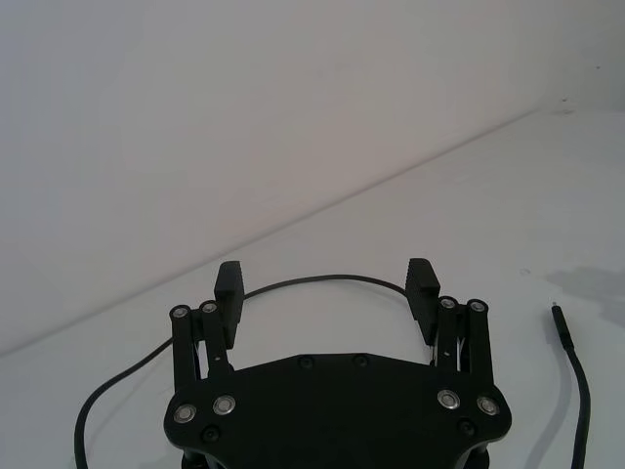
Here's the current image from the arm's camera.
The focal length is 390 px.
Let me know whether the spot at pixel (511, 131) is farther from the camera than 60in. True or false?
false
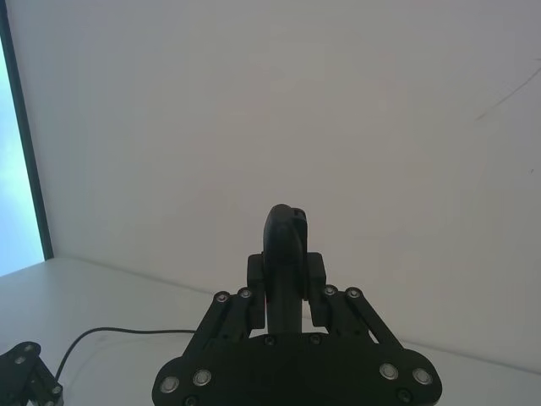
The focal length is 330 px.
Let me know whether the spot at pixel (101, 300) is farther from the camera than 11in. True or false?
true
